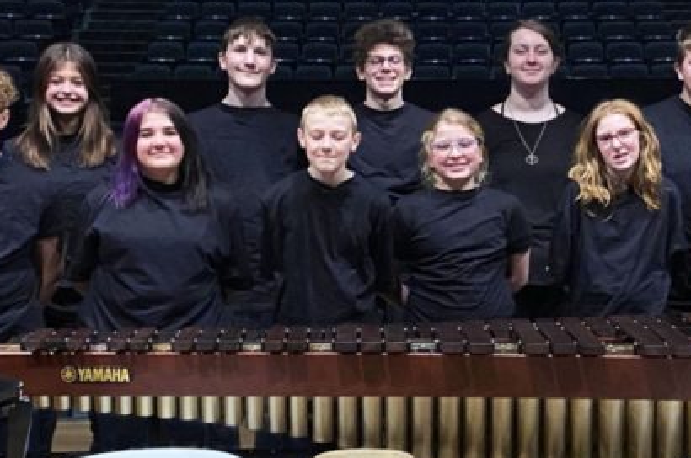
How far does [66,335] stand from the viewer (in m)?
3.12

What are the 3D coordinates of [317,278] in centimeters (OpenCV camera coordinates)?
(-8, 15, 384)

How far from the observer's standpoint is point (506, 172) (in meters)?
4.40

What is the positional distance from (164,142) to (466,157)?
2.84ft

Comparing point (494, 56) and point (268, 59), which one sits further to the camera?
point (494, 56)

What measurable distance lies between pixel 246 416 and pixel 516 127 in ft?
6.43

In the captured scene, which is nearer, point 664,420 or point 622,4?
point 664,420

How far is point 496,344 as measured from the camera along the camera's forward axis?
288 cm

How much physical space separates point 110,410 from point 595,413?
111 centimetres

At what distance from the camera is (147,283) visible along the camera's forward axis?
3.63 metres

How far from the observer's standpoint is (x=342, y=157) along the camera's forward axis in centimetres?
381

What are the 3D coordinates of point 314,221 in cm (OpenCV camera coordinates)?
(-9, -2, 384)

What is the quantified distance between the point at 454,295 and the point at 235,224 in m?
0.67

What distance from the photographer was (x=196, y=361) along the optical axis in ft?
9.50

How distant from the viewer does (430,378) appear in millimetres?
2830

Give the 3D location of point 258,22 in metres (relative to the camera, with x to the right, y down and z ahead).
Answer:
(-0.30, -0.73, 4.69)

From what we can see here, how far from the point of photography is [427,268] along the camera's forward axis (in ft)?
12.6

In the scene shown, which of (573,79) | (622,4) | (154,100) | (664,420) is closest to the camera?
(664,420)

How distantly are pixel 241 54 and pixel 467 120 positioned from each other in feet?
3.33

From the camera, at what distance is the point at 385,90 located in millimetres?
4503

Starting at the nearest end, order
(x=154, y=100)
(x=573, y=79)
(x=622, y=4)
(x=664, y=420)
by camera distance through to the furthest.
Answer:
(x=664, y=420), (x=154, y=100), (x=573, y=79), (x=622, y=4)

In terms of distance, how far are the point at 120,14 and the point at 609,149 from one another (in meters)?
9.63

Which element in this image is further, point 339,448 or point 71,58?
point 71,58
